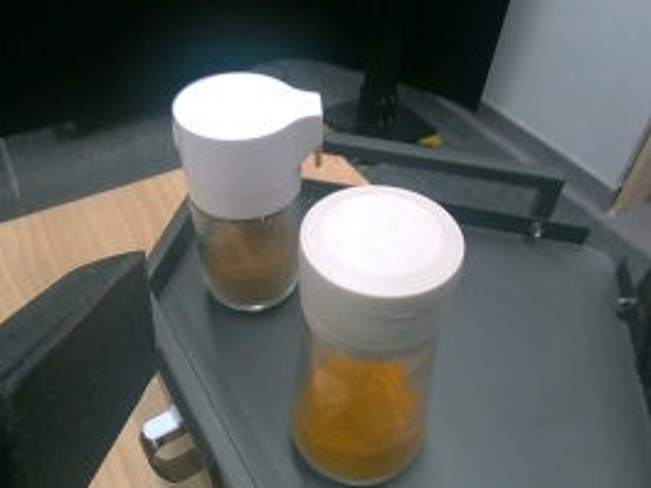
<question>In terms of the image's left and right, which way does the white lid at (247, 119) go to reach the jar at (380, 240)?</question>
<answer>right</answer>
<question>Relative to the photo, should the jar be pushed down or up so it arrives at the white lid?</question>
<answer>up</answer>
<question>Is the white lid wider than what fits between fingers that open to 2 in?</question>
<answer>yep</answer>
